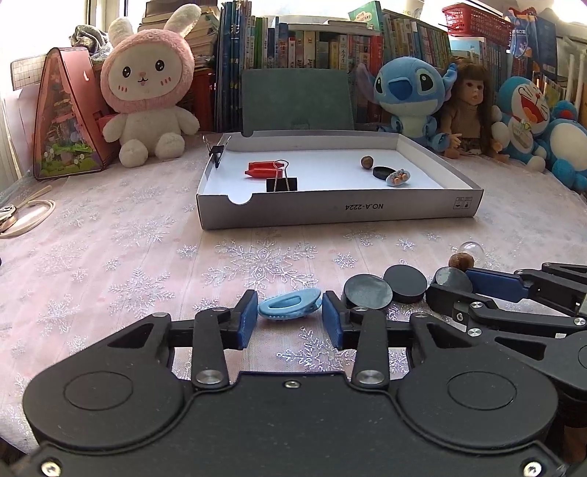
Input: Which is nearest the camera out of the surface at [372, 195] and the surface at [298, 330]? Tell me briefly.
Output: That's the surface at [298, 330].
Input: Say which is more distant from the camera: the surface at [430, 301] or the surface at [380, 43]. Tell me briefly.
Output: My answer is the surface at [380, 43].
Input: need distance the surface at [372, 195] to the surface at [421, 327]
A rough figure will do. Tell me briefly.
Output: My estimate is 168mm.
